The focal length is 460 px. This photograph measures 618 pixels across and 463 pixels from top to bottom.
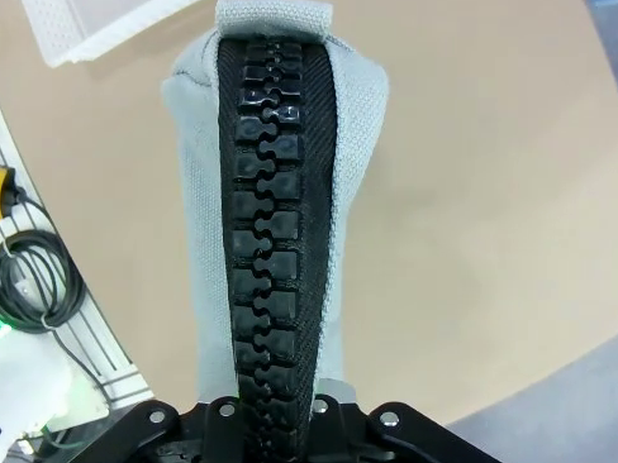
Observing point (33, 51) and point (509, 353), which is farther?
point (509, 353)

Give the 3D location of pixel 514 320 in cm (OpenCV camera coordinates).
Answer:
(22.1, 9.5, 45.4)

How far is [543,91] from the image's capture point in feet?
1.301

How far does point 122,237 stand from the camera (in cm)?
42.8

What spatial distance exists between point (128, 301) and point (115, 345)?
0.202 m

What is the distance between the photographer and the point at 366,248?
1.419ft

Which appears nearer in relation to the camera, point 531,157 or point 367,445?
point 367,445

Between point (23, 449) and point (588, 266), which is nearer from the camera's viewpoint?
point (588, 266)

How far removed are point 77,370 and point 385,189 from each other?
0.506 meters

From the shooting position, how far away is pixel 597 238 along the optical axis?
0.433 m

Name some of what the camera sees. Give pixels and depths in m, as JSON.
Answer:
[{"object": "pouch", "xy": [357, 143], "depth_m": 0.108}]

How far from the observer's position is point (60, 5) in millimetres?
350

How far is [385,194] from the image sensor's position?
420 mm

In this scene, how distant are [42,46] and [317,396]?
349 mm

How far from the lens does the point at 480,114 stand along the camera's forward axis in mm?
403

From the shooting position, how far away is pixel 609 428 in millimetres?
1548

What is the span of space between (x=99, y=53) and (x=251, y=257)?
1.215 feet

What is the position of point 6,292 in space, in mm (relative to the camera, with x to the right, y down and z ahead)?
(-430, 90, 556)
